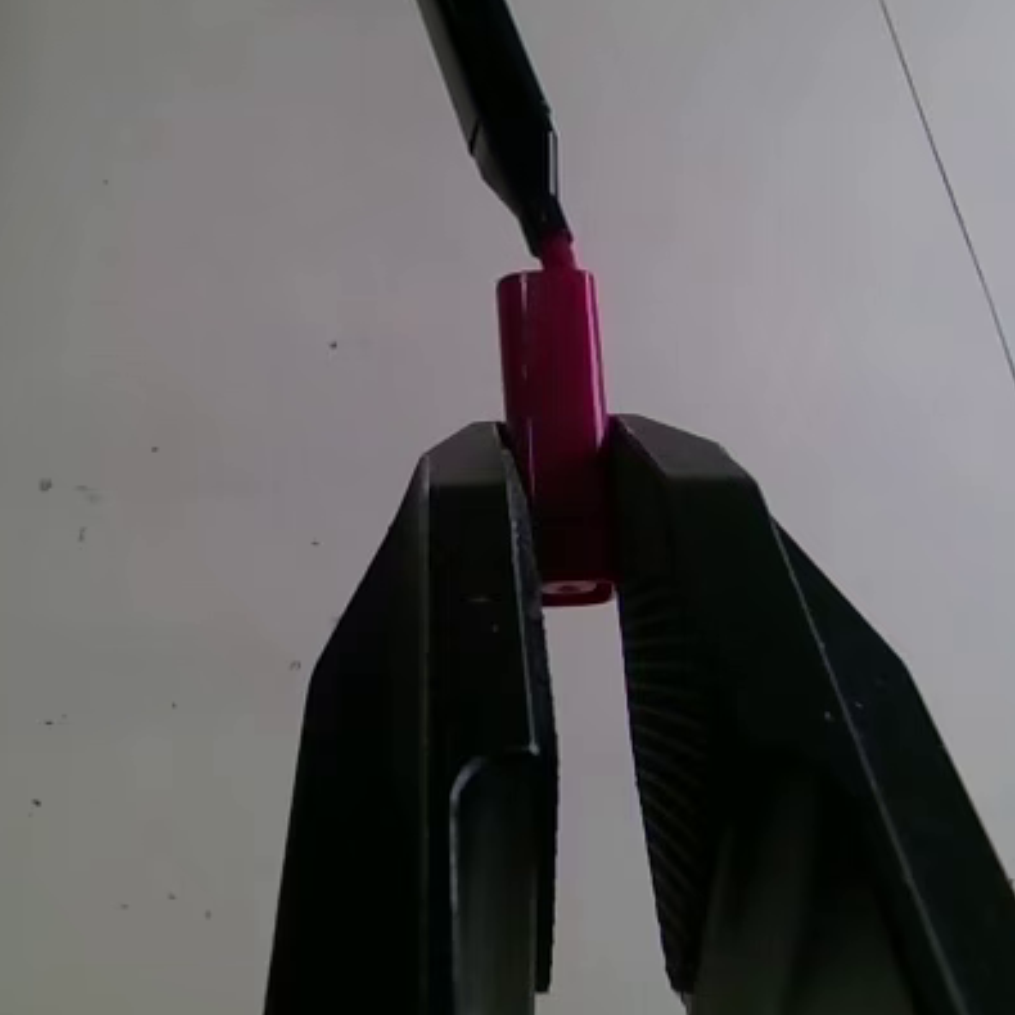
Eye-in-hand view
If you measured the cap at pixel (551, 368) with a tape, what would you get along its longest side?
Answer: 3.5 cm
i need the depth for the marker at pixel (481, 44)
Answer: 11.1 cm
